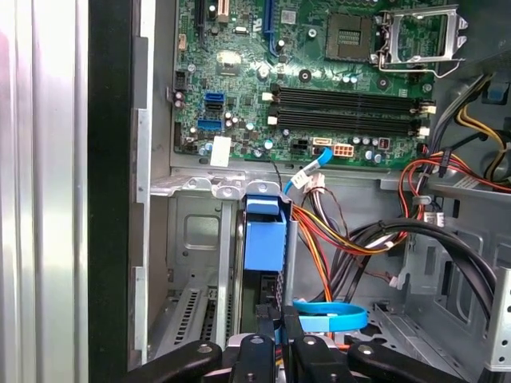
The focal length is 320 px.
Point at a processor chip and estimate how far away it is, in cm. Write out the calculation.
Location: (350, 32)
Edges: (327, 35), (370, 40)
Size in the image = √((370 − 327)² + (40 − 35)²) = 43 px
Physical size ≈ 4.0 cm
Depth = focal length × physical size ÷ size in the image = 320 × 4.0 ÷ 43 = 29.8 cm
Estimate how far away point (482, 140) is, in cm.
31.7
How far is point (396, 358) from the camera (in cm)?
9.9
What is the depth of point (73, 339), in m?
0.156
